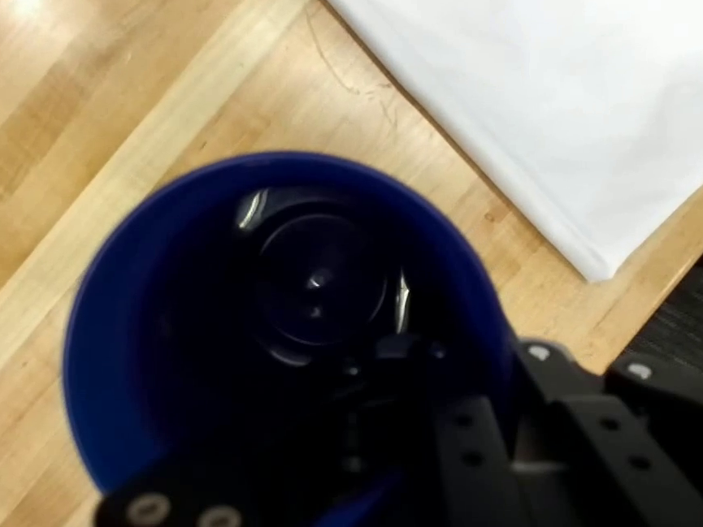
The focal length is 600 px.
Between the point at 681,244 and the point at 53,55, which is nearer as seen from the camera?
the point at 53,55

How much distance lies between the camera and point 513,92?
0.324 metres

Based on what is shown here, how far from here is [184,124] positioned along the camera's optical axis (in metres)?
0.320

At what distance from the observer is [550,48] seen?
32.5cm

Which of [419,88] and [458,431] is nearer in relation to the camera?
[458,431]

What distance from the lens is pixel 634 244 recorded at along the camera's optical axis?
1.074ft

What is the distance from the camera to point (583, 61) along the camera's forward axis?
0.327 m

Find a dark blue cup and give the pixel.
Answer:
[316, 271]

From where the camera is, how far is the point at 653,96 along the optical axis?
0.330 meters

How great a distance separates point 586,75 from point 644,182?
6.7cm

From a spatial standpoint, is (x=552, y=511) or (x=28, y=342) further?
(x=28, y=342)

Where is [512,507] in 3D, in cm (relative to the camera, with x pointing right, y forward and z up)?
(2.0, 7.5, -3.1)

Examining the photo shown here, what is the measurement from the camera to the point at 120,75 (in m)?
0.317

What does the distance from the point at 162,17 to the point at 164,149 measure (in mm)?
70

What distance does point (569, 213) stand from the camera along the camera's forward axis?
325mm

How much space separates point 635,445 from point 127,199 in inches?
11.33

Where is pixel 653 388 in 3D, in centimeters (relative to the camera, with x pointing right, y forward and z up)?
(5.7, 11.4, -2.4)

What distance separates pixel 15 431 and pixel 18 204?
123 mm
